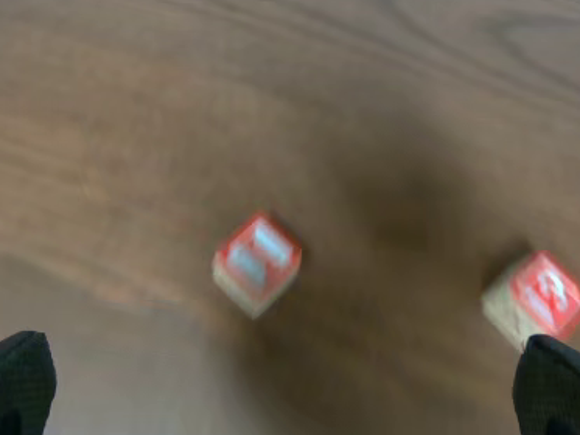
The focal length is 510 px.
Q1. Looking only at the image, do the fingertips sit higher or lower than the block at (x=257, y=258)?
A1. Lower

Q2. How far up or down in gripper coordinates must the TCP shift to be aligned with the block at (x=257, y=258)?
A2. 6.1cm down

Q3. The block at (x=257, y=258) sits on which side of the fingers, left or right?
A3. Left

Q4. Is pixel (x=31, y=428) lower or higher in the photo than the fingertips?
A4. Lower

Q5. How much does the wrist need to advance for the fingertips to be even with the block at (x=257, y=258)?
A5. Roughly 12.1cm

